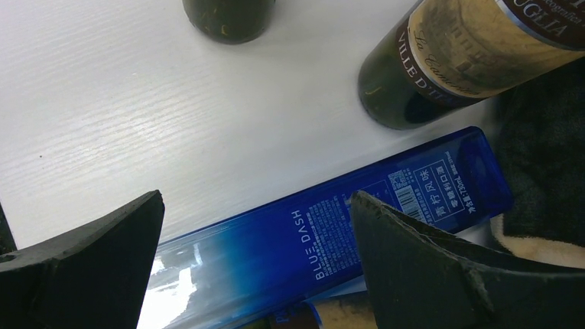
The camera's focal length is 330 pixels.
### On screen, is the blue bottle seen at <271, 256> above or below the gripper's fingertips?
In the picture, the blue bottle seen at <271, 256> is below the gripper's fingertips.

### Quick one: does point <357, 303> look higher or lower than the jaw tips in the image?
In the image, point <357, 303> appears lower than the jaw tips.

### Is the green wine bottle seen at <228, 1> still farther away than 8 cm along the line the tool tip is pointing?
Yes

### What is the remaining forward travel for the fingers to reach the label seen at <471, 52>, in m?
0.057 m in the pointing direction.

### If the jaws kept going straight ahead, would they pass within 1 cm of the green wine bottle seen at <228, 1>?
No

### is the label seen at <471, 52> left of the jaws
No

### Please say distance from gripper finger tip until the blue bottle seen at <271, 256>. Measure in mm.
roughly 58 mm

